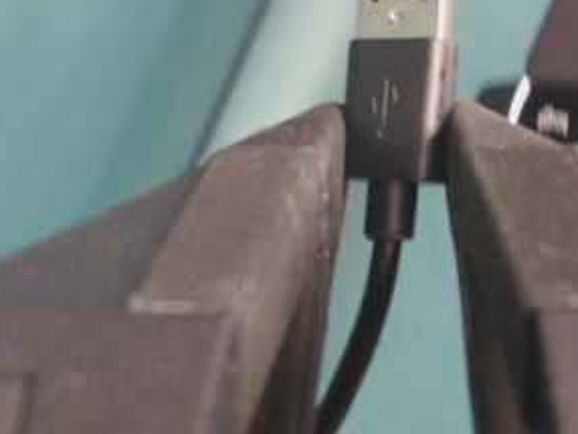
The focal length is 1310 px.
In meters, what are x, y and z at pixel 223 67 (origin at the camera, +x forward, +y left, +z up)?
(0.607, 0.030, 0.069)

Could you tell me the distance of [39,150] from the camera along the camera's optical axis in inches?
18.30

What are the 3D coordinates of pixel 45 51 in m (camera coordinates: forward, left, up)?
(0.452, 0.082, 0.056)

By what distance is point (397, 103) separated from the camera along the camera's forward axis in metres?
0.16

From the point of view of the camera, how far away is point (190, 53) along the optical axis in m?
0.57

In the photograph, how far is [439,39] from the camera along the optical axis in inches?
6.27

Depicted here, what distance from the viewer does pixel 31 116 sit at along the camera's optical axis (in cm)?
45.5

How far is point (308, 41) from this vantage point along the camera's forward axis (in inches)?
24.29

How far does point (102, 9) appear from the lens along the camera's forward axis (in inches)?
18.98

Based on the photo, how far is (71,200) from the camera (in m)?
0.50

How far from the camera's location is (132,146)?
0.54 m

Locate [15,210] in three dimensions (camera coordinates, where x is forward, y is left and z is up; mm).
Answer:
(460, 93, 2)
